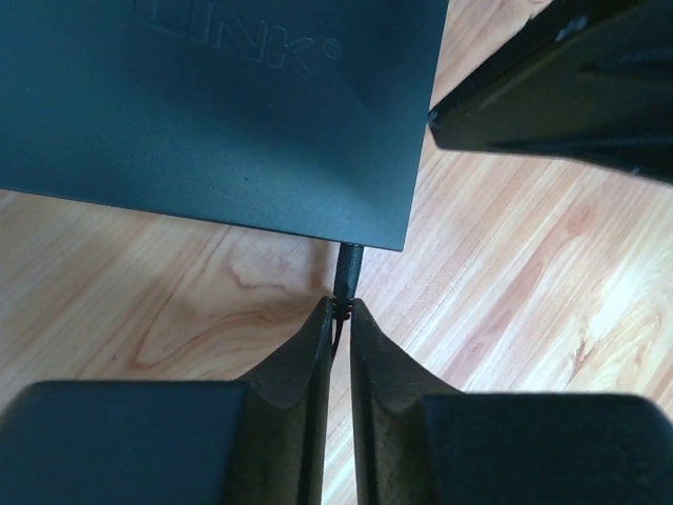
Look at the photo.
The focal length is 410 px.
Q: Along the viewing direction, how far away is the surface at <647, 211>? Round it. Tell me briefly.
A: The surface at <647, 211> appears at a camera distance of 22 cm.
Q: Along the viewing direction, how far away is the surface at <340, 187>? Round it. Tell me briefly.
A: The surface at <340, 187> appears at a camera distance of 12 cm.
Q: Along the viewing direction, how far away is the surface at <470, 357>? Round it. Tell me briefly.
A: The surface at <470, 357> appears at a camera distance of 19 cm.
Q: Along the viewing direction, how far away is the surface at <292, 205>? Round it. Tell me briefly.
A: The surface at <292, 205> appears at a camera distance of 12 cm.
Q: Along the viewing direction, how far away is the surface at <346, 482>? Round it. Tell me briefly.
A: The surface at <346, 482> appears at a camera distance of 17 cm.
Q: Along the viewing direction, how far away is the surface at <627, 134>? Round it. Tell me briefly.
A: The surface at <627, 134> appears at a camera distance of 7 cm.
